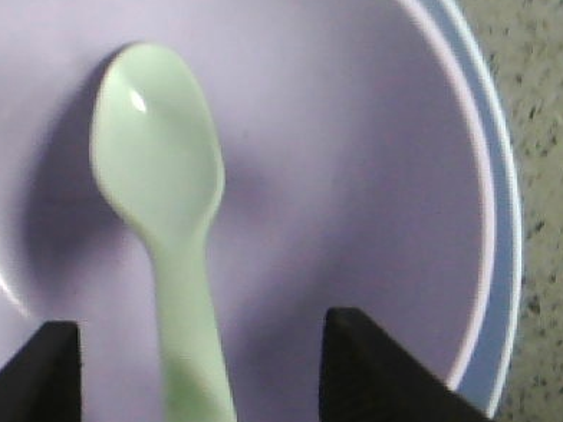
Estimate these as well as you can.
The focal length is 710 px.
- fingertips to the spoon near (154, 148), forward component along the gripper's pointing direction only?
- Around 6.0 cm forward.
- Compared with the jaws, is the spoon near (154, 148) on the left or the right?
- Should be left.
